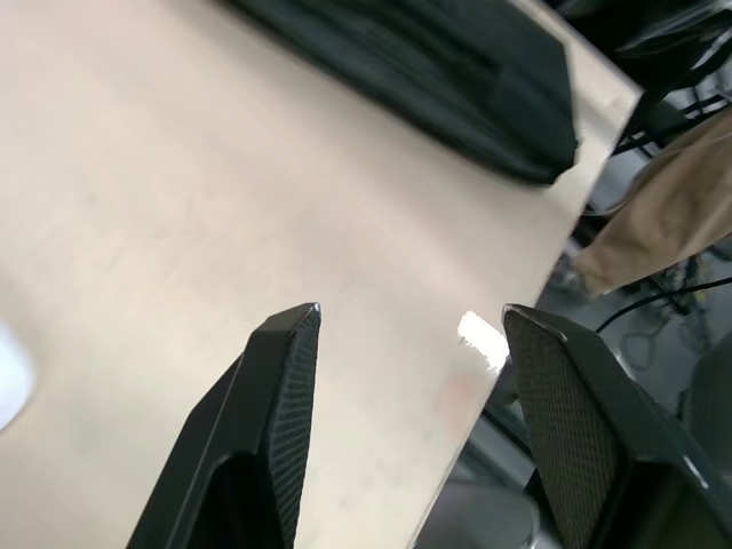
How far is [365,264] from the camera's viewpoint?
26.5 centimetres

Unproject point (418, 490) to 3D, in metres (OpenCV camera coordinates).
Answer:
(0.025, 0.097, 0.207)

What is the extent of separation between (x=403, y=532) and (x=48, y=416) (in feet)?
0.488

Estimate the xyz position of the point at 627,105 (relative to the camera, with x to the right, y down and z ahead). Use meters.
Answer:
(0.346, -0.227, 0.583)

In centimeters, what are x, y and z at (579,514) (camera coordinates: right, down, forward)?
(3.2, 3.5, 6.6)

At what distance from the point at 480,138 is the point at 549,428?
31.2 centimetres

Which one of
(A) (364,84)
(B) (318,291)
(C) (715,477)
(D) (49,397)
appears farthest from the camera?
(A) (364,84)

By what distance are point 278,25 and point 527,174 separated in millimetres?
229

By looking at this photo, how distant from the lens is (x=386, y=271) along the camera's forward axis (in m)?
0.269

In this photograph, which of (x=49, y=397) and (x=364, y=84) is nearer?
(x=49, y=397)

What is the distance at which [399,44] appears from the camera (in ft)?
1.216

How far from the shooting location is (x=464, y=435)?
0.231 meters

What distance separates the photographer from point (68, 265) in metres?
0.200

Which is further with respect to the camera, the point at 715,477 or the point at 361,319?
the point at 361,319

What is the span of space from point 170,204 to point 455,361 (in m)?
0.177

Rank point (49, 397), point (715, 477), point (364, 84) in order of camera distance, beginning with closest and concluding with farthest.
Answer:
point (715, 477), point (49, 397), point (364, 84)

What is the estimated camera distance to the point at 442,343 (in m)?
0.257

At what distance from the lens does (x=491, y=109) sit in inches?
14.64

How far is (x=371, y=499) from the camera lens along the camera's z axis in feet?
0.644

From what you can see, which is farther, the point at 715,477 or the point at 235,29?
the point at 235,29

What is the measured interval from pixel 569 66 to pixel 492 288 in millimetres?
345

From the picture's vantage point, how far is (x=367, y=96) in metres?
0.354

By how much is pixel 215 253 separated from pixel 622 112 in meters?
0.557
